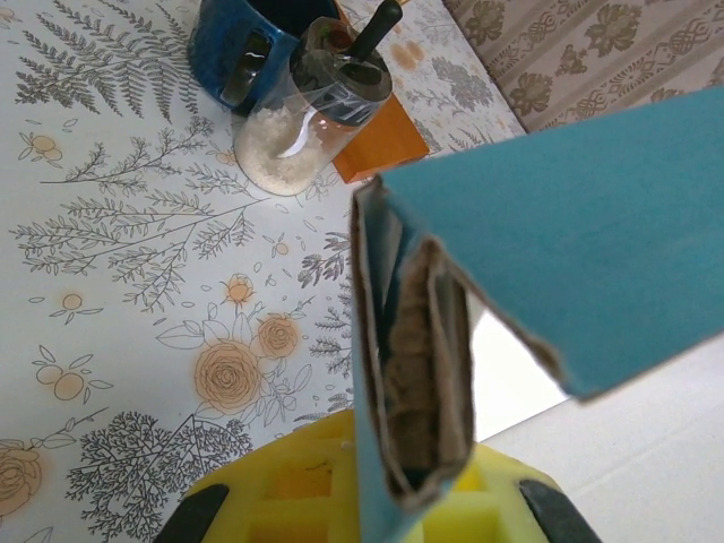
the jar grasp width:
56 mm
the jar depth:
252 mm
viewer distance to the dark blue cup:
278 mm
